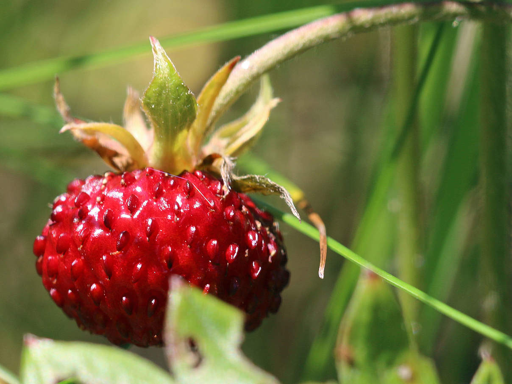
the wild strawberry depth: 4.1 cm
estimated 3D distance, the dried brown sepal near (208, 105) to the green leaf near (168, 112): 0.3 cm
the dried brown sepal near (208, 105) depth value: 4.5 cm
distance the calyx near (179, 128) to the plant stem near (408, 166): 1.7 cm
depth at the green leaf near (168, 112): 4.3 cm
